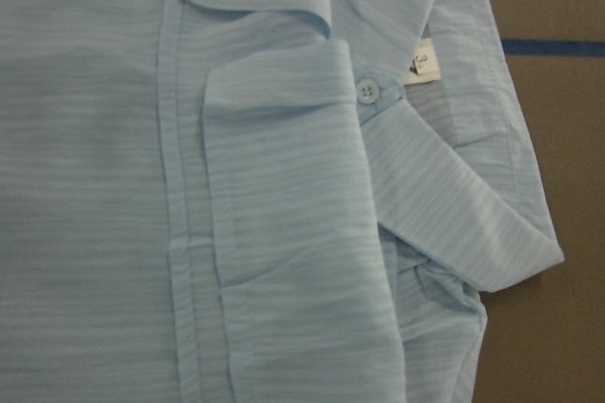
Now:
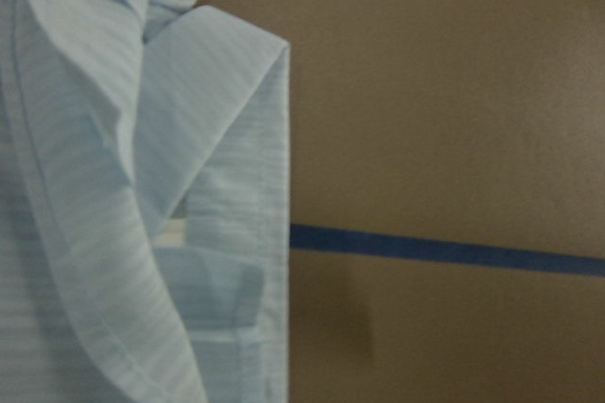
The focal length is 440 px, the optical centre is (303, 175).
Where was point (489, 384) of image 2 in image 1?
out of view
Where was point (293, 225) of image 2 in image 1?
[502, 39]
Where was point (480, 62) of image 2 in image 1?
out of view
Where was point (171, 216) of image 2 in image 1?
[422, 36]
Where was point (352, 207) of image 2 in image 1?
[542, 24]
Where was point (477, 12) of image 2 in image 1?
out of view
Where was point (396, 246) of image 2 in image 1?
[582, 48]
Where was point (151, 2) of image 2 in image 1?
out of view
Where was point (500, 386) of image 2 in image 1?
out of view
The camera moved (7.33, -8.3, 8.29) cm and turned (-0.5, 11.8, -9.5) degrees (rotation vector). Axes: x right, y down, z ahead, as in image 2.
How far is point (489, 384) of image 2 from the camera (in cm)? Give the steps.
Match in image 1: out of view, so can't triangulate
Estimated depth ≈ 19.7 cm
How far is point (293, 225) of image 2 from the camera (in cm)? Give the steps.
Match in image 1: (502, 39)
Lens distortion: small
Corrected for the turn = (502, 39) rotated by (0.5, -11.8, 9.5) degrees = (420, 70)
Parallax in y = 70 − 225 = -155 px
Pixels from centre = 70 − 175 = -105 px
Depth = (focal length × move down − pixels from centre × move ahead) / parallax = (440 × (-8.3) − (-105) × 8.29) / (-155) = (-3652 − (-870.45)) / (-155) = -2781.55 / (-155) = 17.9 cm
